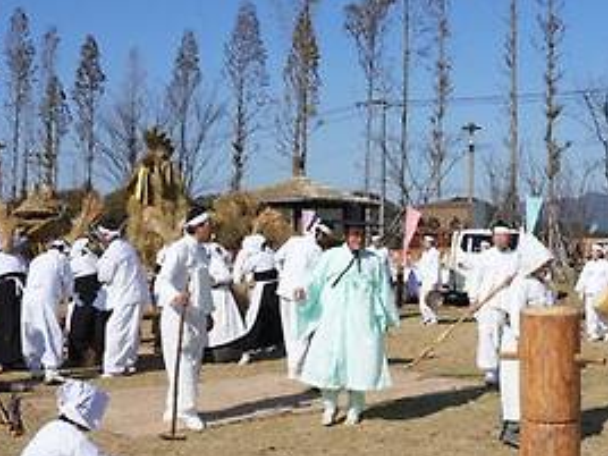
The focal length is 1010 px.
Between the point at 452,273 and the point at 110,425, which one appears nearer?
the point at 110,425

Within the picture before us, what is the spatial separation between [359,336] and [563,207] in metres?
37.7

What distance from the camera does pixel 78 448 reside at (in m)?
5.84

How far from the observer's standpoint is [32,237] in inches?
818

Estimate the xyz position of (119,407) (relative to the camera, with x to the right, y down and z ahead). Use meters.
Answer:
(-1.76, 1.73, 9.97)

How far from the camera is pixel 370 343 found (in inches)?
346

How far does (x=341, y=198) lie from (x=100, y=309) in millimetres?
12917

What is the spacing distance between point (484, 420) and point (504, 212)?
30.8m

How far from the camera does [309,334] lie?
9760 mm

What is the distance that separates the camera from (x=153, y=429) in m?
8.87

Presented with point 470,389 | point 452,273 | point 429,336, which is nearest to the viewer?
point 470,389

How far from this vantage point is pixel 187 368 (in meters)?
8.92

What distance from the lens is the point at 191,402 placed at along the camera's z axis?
8940mm

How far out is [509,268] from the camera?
9825 millimetres

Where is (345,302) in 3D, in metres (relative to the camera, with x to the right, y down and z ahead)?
(0.37, 0.65, 8.80)

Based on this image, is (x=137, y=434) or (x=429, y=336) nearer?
(x=137, y=434)

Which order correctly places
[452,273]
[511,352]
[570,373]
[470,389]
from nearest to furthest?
[570,373], [511,352], [470,389], [452,273]

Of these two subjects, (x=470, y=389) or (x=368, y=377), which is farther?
(x=470, y=389)

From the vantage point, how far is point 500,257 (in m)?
10.2

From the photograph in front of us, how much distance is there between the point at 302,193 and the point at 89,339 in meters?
13.0

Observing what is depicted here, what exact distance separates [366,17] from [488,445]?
2718cm

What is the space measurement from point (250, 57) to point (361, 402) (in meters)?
29.7

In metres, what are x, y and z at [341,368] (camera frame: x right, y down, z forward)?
(0.34, 1.23, 8.83)
